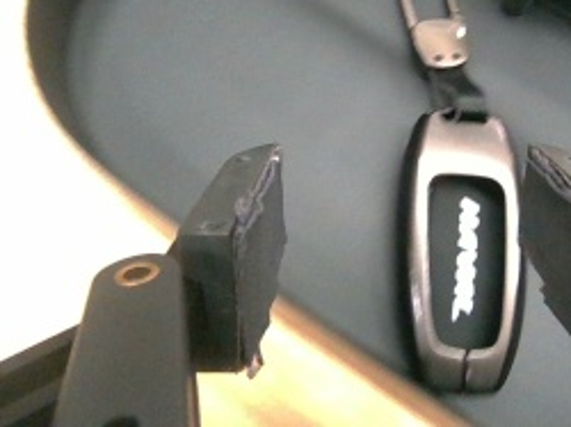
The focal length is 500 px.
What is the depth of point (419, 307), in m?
0.149
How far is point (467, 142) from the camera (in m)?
0.162
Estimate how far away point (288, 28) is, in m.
0.195
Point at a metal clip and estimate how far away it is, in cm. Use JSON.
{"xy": [439, 42], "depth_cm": 18.8}
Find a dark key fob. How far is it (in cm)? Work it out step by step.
Position in the image: (467, 261)
Edge pixels: (455, 122), (475, 391)
Apparent size = √((475 − 455)² + (391 − 122)²) = 270 px
Actual size ≈ 8.2 cm
Depth = focal length × actual size ÷ apparent size = 500 × 8.2 ÷ 270 = 15.2 cm
